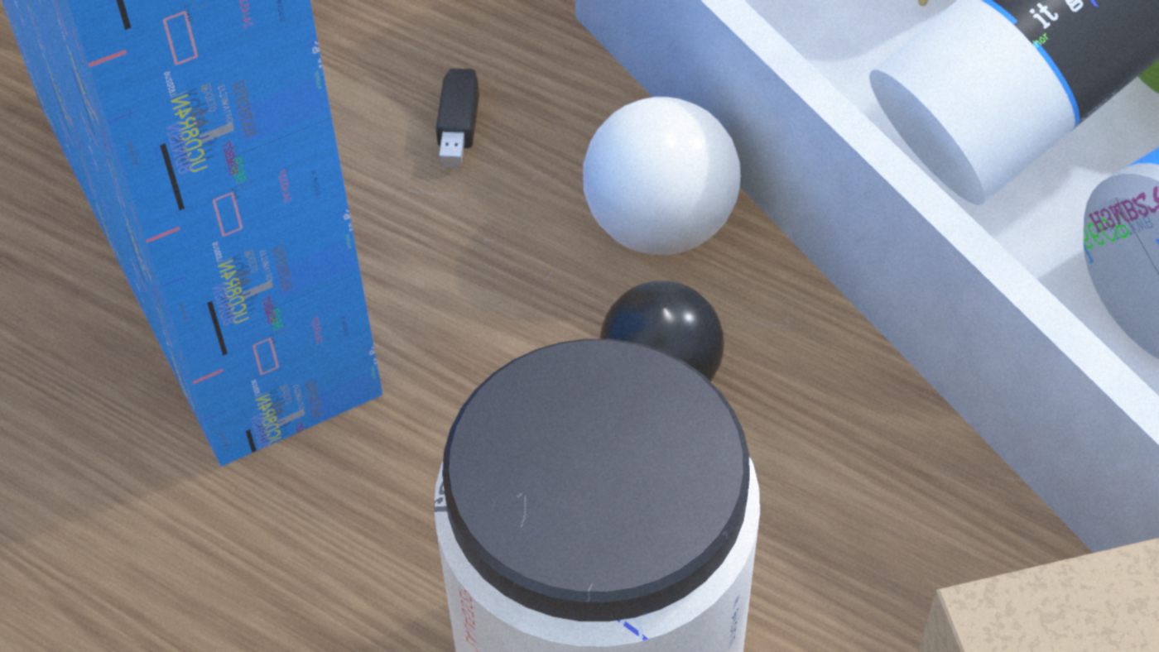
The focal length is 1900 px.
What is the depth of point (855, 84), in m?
0.743
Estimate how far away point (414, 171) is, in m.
0.725
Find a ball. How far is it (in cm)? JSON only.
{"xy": [661, 175], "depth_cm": 65.7}
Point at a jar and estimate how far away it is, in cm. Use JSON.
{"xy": [597, 506], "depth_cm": 49.4}
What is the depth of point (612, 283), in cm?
69.3
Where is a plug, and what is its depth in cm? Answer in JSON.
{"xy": [457, 115], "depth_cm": 72.6}
